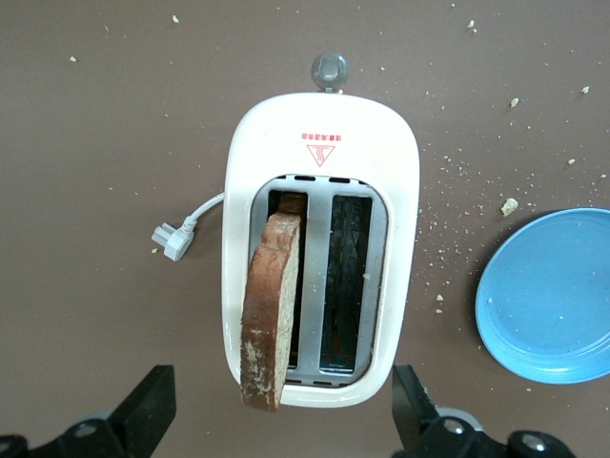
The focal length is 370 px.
1. Which sits closer to the camera, pixel 32,71 or the toaster at 396,190, in this frame?
the toaster at 396,190
2. Let me know whether the slice at 270,316 is farther from the camera than 30 cm. True or false?
false
3. Less than 20 cm between the lens and pixel 503,227? True or false?
false
4. How far off is the toaster at 396,190 from pixel 93,326?
40.6 cm
5. Which is closer to where the photo was taken from, pixel 19,397 or pixel 482,208?
pixel 482,208
6. What's the distance from my viewpoint to pixel 200,326?
43.8 cm
